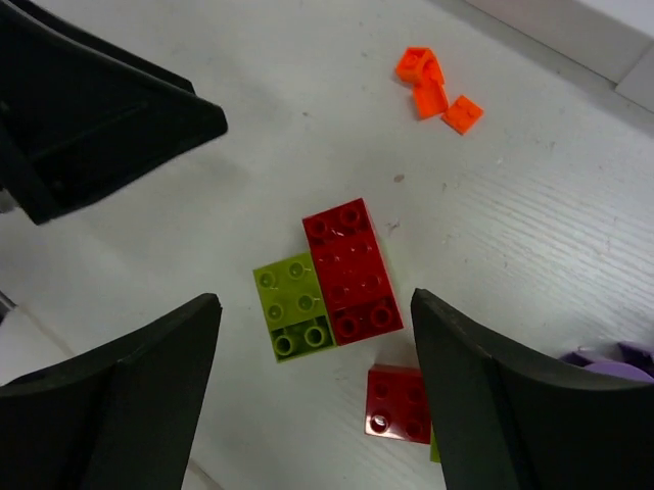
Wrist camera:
Which of the small red square located at <401, 405> and the point at <326, 358> is at the greater distance from the camera? Answer: The point at <326, 358>.
Tell me which of the point at <297, 69> and the red brick located at <353, 267> is more distant from the lens. Answer: The point at <297, 69>.
Which of the point at <36, 140> and the point at <399, 248> is at the front, depth-wise? Answer: The point at <36, 140>.
What's the z-distance of the lime brick located at <294, 307> from the camera? No need to be exact. Answer: ~19 cm.
